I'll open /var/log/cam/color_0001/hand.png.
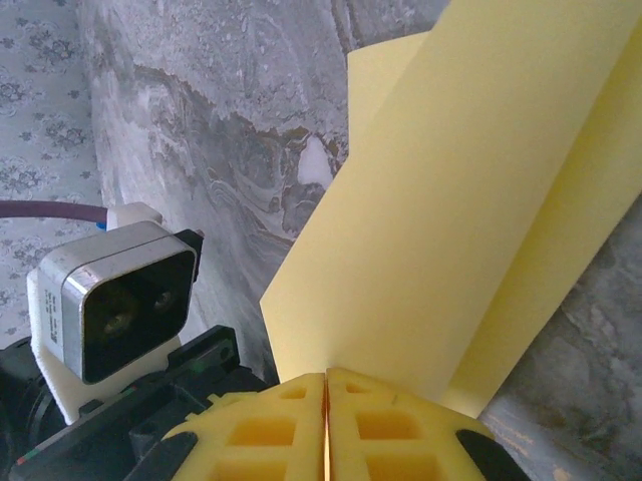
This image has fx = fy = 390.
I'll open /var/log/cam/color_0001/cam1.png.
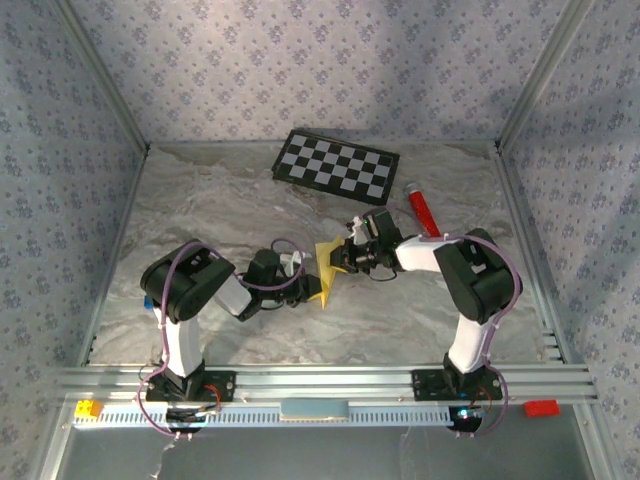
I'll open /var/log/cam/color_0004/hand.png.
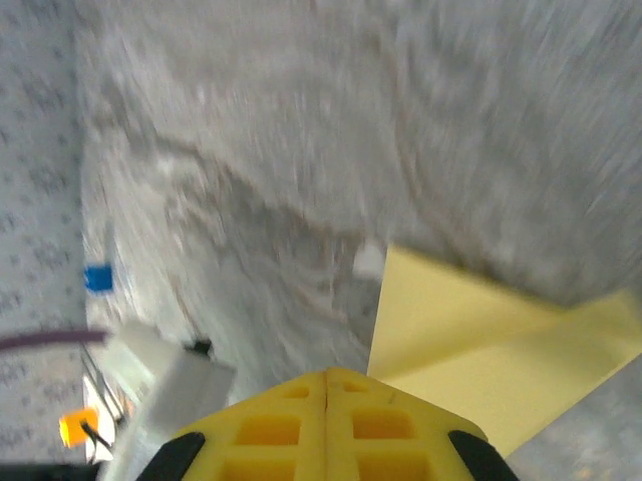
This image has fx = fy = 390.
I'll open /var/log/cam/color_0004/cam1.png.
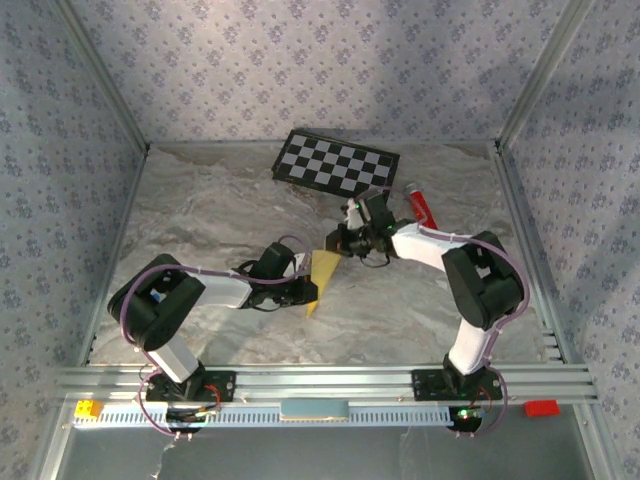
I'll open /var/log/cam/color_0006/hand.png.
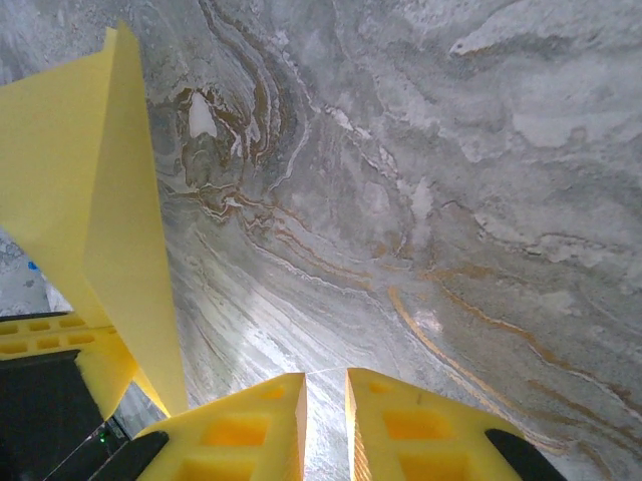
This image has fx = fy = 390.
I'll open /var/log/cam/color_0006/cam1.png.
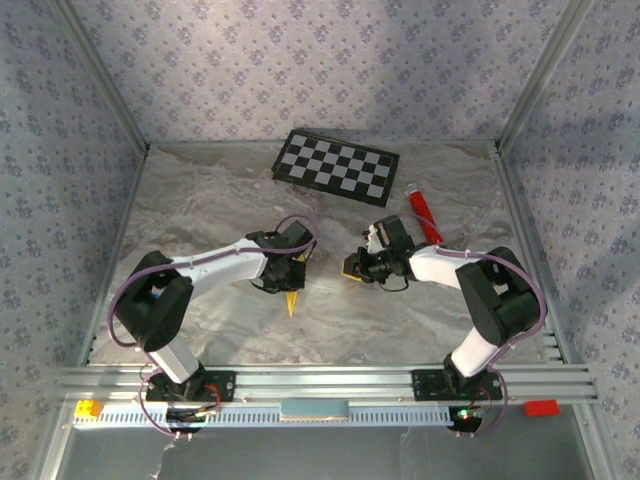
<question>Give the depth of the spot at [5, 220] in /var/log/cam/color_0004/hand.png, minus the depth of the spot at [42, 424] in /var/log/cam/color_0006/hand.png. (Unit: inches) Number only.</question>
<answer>15.1</answer>
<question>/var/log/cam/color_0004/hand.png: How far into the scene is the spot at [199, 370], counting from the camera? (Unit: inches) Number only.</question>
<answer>5.7</answer>
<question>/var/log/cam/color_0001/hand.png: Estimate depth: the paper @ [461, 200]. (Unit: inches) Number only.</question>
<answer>3.1</answer>
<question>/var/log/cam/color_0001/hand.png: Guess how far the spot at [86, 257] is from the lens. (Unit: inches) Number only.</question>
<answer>4.5</answer>
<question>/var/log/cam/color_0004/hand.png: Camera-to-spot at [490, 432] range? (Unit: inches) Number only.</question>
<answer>5.3</answer>
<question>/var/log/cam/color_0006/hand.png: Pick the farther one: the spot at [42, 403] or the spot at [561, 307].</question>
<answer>spot at [42, 403]</answer>
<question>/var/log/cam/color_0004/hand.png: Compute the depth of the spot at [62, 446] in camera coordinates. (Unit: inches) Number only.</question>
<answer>26.4</answer>
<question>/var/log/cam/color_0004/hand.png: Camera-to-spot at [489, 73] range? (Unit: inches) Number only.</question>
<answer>5.0</answer>
